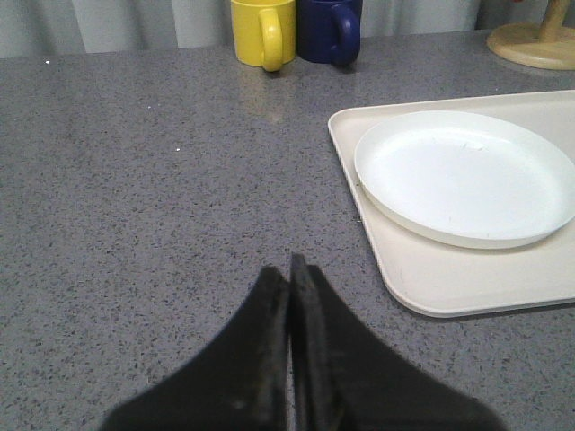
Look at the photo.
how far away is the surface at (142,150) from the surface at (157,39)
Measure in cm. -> approx. 29.0 cm
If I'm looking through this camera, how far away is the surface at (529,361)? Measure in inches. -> approx. 10.3 in
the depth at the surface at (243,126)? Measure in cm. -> approx. 48.2 cm
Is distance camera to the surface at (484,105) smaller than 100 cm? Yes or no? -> yes
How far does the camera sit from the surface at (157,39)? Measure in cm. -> approx. 66.2 cm
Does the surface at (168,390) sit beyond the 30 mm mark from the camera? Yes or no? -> yes
